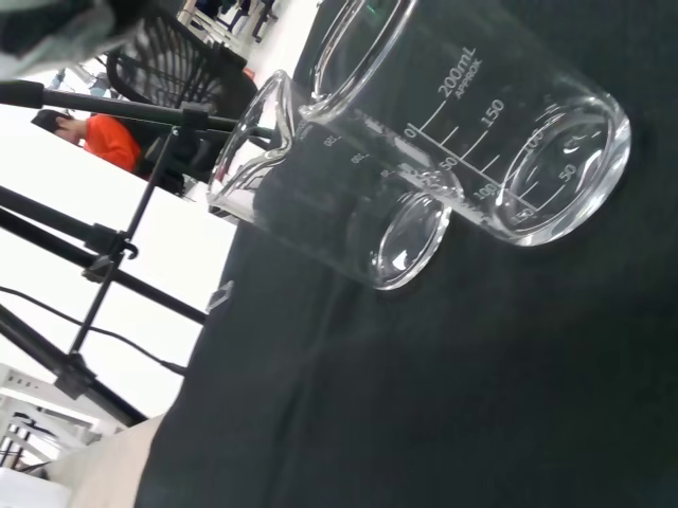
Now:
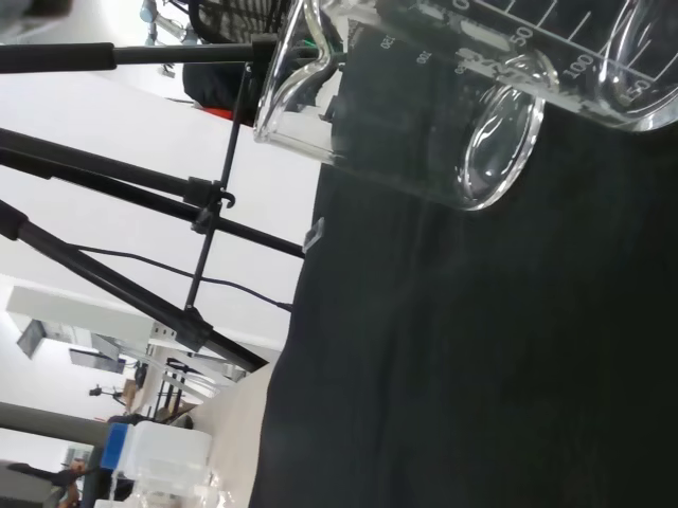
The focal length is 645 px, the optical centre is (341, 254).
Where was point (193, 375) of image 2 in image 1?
[40, 432]
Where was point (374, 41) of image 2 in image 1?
[319, 138]
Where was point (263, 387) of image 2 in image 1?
[146, 439]
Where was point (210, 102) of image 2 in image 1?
[109, 150]
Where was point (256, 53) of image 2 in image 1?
[186, 119]
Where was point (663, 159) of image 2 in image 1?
[536, 268]
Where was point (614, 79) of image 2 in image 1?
[506, 204]
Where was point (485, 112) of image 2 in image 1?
[401, 210]
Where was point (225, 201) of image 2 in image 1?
[127, 252]
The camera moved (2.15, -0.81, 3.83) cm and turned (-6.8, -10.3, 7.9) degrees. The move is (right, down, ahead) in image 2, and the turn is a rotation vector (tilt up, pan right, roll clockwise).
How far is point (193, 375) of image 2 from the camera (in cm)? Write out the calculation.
Same point in image 1: (40, 432)
Lens distortion: small
Corrected for the turn = (40, 432) rotated by (6.8, 10.3, -7.9) degrees = (197, 372)
Disparity in x = 197 − 193 = 4 px, too small to triangulate
Depth by eye ≈ 325.6 cm
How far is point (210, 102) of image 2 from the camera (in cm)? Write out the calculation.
Same point in image 1: (109, 150)
Lens distortion: small
Corrected for the turn = (109, 150) rotated by (6.8, 10.3, -7.9) degrees = (213, 101)
Disparity in x = 213 − 210 = 3 px, too small to triangulate
Depth by eye ≈ 313.0 cm
